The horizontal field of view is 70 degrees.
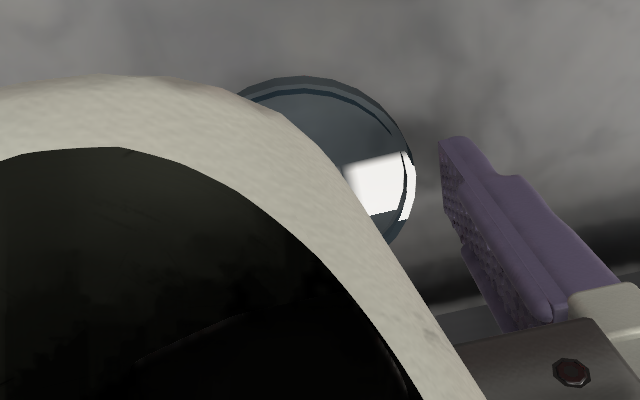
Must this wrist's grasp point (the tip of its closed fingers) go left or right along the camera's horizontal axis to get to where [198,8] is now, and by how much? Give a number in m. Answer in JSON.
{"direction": "left", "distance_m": 0.030}

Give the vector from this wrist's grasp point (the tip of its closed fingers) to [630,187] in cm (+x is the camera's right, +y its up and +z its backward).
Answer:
(12.5, 0.7, -1.8)

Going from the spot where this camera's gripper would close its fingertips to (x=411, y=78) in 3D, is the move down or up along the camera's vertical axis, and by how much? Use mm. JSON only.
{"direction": "up", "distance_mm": 41}

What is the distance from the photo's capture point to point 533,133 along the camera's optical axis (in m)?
0.160

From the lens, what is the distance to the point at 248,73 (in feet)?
0.461

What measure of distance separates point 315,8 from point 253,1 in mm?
18

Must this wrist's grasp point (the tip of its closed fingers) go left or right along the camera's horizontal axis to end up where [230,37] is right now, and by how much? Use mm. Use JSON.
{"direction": "left", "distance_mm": 21}

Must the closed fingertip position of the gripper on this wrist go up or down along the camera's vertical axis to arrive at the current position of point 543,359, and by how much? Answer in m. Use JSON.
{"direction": "down", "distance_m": 0.021}

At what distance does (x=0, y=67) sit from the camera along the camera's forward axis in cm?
13.4

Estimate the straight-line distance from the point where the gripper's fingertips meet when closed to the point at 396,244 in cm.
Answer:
4.6

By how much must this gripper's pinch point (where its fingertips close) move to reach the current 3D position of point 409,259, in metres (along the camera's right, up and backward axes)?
(0.042, -0.022, -0.029)

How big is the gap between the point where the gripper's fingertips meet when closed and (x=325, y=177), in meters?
0.132

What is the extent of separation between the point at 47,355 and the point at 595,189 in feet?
0.616

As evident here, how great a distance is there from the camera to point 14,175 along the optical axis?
2.6 centimetres

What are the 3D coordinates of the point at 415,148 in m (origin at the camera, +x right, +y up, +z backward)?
(0.033, 0.018, -0.159)

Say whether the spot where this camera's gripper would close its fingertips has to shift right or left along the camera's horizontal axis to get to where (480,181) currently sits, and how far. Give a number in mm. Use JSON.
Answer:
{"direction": "right", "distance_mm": 49}

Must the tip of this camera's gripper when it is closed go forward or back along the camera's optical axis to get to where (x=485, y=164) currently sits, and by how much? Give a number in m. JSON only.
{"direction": "back", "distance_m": 0.028}

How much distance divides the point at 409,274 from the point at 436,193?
0.040 m

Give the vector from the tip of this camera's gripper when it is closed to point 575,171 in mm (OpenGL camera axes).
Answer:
(101, 13, -12)

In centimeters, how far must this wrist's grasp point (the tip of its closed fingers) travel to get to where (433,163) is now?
4.9
